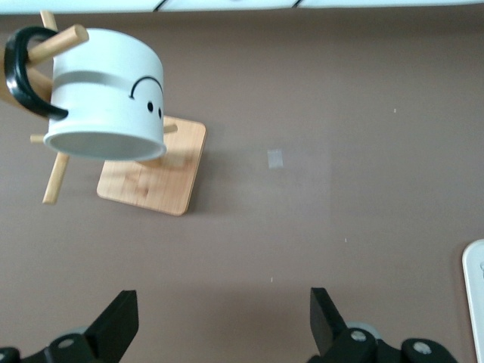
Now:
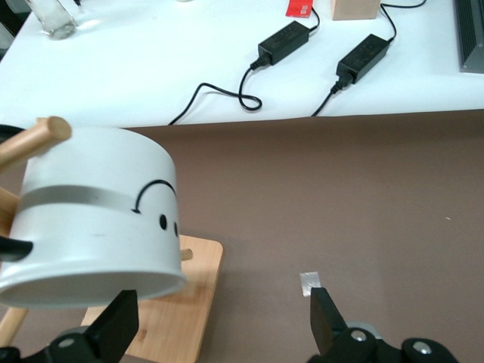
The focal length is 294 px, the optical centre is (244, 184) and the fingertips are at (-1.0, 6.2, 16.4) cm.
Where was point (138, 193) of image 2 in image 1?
[133, 85]
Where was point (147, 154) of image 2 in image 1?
[140, 56]
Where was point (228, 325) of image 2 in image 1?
[210, 188]
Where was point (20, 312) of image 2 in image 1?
[64, 157]
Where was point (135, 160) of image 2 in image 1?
[132, 60]
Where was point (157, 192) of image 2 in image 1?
[147, 85]
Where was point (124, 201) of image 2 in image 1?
[123, 89]
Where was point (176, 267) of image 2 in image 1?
[160, 138]
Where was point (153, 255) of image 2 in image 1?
[144, 128]
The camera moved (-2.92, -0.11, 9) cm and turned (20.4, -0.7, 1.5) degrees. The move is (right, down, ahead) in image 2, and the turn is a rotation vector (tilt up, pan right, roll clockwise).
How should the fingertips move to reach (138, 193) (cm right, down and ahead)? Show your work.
Same point in image 1: (133, 85)
Lens distortion: small
Without the rotation = (133, 85) rotated by (-20.4, 0.7, -1.5) degrees = (141, 196)
Parallax in x = 141 − 138 = 3 px, too small to triangulate
Depth by eye ≈ 15.3 cm
Right of the camera = (x − centre x) × depth / focal length = (138 − 244) × 15.3 / 294 = -5.5 cm
Down from the camera = (y − centre y) × depth / focal length = (193 − 184) × 15.3 / 294 = 0.5 cm
From the fingertips = (right, down, depth) − fingertips = (-5.5, 0.5, 15.3) − (-1.0, 6.2, 16.4) = (-4.5, -5.7, -1.1) cm
Would the fingertips close on that exact spot? no
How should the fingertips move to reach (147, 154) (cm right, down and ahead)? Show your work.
Same point in image 1: (140, 56)
Lens distortion: small, but the parallax is too slight for a reliable depth
Depth by eye ≈ 16.8 cm
Right of the camera = (x − centre x) × depth / focal length = (147 − 244) × 16.8 / 294 = -5.5 cm
Down from the camera = (y − centre y) × depth / focal length = (154 − 184) × 16.8 / 294 = -1.7 cm
From the fingertips = (right, down, depth) − fingertips = (-5.5, -1.7, 16.8) − (-1.0, 6.2, 16.4) = (-4.5, -7.9, 0.4) cm
Would the fingertips close on that exact spot? no
